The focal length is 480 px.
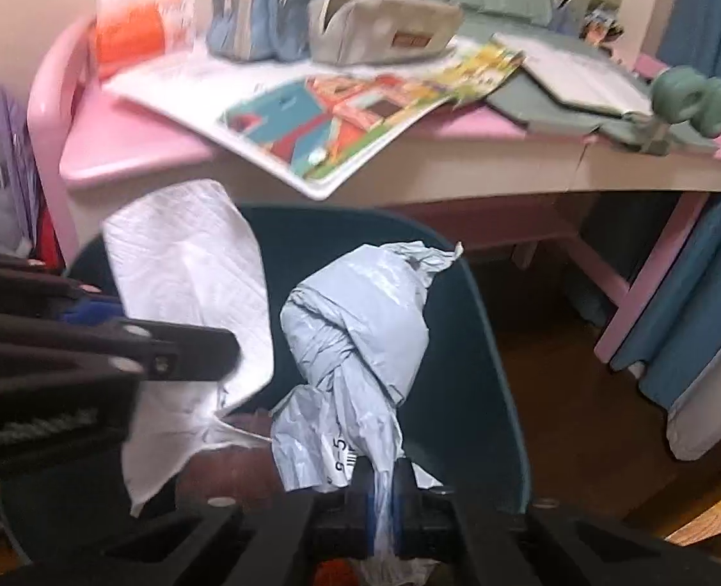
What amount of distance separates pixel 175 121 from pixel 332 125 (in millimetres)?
142

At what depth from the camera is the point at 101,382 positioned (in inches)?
3.36

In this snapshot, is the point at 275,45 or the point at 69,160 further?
the point at 275,45

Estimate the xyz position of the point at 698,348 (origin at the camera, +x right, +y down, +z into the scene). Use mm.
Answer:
(839, 111, 966)

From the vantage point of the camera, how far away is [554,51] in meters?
0.61

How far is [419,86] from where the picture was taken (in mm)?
411

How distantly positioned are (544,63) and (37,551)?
26.92 inches

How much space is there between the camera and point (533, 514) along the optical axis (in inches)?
3.06

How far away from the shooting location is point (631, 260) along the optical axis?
112.9cm

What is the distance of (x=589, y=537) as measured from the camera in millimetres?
70

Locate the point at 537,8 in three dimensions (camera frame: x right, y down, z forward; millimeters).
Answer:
(340, -588, 792)

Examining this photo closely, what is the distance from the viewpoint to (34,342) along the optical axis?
0.08 metres

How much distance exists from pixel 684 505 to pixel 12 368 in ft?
1.28

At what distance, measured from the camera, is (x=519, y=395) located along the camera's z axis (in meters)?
1.14

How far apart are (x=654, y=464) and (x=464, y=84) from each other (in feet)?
3.44

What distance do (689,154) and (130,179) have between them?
0.78 meters

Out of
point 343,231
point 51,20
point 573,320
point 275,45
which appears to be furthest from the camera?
point 573,320

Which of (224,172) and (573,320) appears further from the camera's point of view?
(573,320)

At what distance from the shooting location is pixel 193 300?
0.500 ft

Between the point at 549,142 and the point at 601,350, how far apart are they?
3.102 ft

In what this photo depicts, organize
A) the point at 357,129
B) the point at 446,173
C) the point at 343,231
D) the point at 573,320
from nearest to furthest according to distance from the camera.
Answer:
the point at 343,231
the point at 357,129
the point at 446,173
the point at 573,320

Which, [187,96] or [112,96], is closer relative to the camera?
[187,96]

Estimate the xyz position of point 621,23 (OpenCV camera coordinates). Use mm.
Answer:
(620, -693, 913)
